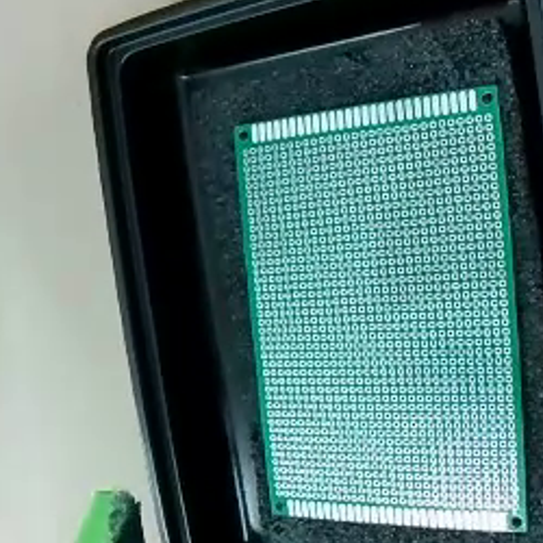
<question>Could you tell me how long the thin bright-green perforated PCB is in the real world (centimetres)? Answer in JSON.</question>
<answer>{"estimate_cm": 12.5}</answer>
